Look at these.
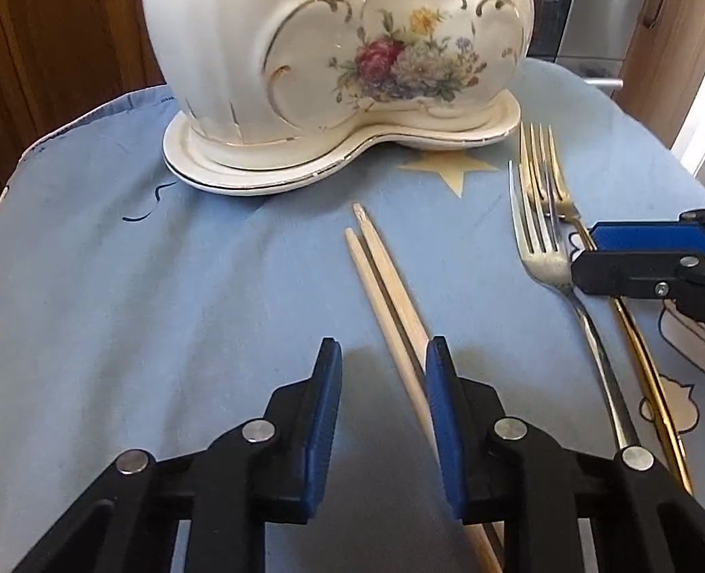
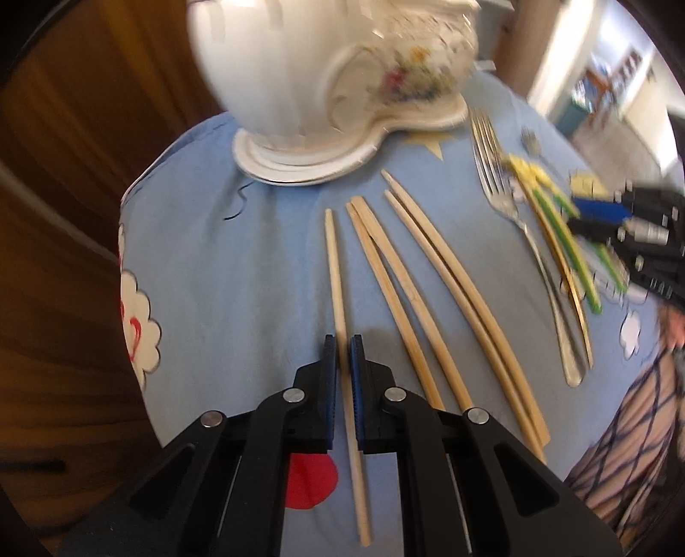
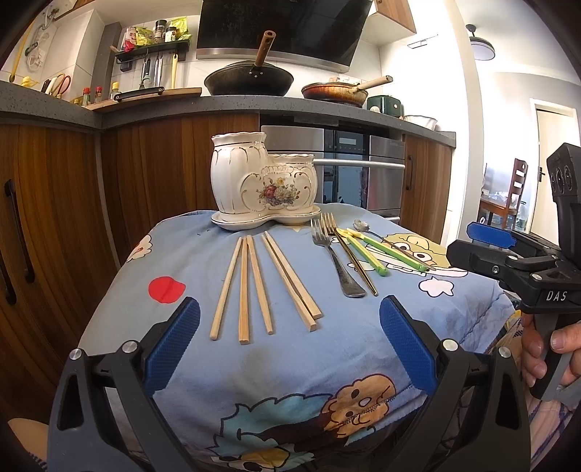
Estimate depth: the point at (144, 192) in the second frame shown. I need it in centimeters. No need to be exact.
15 centimetres.

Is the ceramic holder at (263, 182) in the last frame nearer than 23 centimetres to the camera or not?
No.

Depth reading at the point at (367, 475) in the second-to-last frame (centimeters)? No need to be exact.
10 centimetres.

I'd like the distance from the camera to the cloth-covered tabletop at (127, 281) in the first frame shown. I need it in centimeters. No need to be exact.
15 centimetres.

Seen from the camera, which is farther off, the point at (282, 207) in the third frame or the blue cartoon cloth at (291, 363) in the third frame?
The point at (282, 207) in the third frame.

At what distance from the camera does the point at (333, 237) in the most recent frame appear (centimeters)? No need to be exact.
33 centimetres.

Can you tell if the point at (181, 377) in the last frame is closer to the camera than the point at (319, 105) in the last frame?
Yes.

